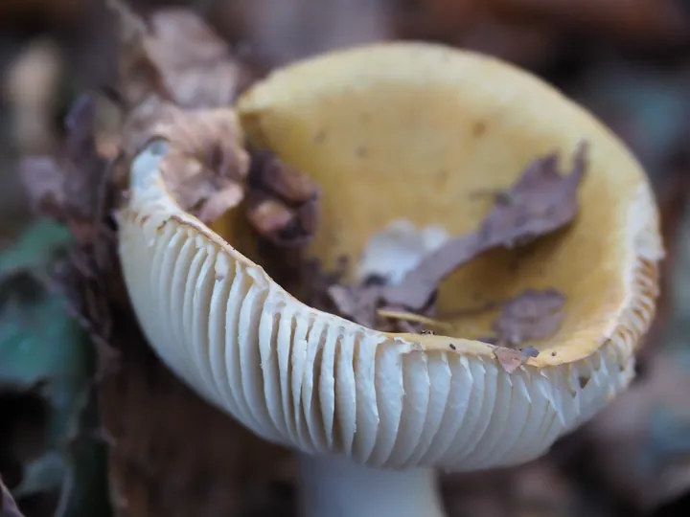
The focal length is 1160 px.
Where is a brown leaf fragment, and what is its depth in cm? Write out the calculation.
Location: (495, 231)
Endpoints: (359, 323), (584, 173)
Apparent span = sqrt((584 - 359)**2 + (323 - 173)**2) = 270 px
Physical span ~ 3.7 cm
Depth = focal length * physical span / apparent span = 1160 * 3.7 / 270 = 15.9 cm
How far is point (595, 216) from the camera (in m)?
0.16
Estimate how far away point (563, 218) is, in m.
0.16
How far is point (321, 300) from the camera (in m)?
0.15
